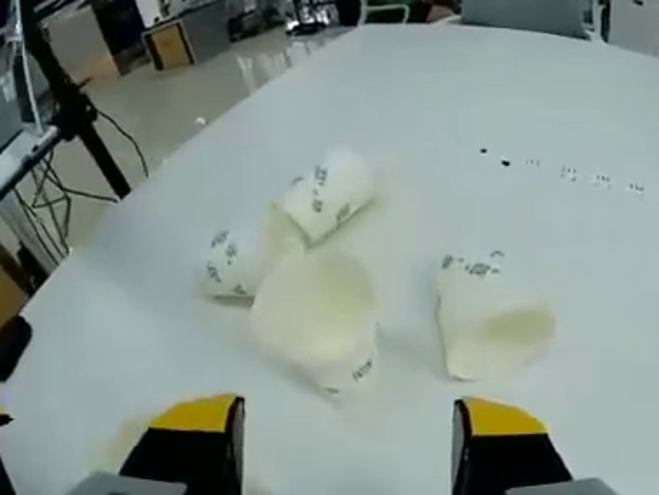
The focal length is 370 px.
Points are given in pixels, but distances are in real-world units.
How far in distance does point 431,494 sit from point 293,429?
0.10 meters

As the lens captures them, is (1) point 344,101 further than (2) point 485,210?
Yes

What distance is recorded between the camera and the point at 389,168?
15.99 inches

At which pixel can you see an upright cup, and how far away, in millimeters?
[318,314], 198 millimeters

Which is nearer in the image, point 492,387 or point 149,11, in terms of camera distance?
point 492,387

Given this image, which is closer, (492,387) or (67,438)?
(492,387)

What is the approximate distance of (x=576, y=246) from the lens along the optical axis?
27.1 cm

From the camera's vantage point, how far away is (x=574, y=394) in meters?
0.19

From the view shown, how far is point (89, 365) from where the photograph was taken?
30.4 centimetres

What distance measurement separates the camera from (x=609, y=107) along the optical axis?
1.325ft

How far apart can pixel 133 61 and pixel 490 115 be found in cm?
596.3

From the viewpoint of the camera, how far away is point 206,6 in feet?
11.44

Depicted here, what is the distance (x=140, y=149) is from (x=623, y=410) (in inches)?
115.08

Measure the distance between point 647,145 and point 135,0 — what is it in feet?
21.14

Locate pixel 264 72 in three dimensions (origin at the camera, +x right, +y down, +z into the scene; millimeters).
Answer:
(-587, -1518, 2888)

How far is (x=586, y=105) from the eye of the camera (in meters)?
0.42

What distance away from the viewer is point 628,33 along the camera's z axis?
130.4cm

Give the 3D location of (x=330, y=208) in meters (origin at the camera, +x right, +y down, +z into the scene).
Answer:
(0.001, -0.034, 0.316)
